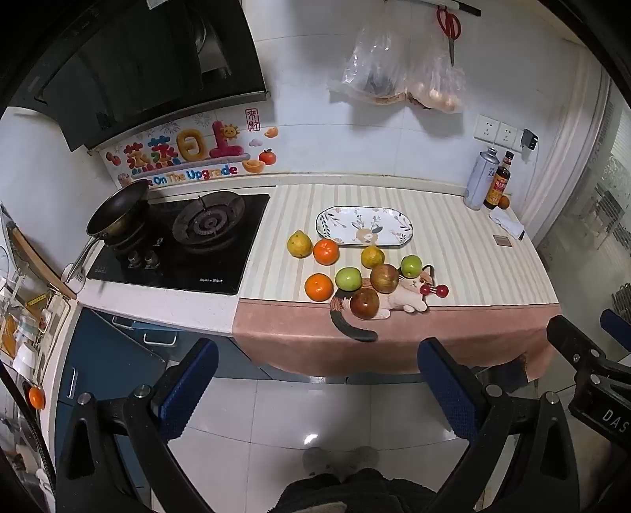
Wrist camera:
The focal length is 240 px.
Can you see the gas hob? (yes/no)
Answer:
yes
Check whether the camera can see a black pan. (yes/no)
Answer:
yes
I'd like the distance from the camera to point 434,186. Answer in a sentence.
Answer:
I'd estimate 78.6 cm.
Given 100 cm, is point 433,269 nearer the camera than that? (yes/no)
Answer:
yes
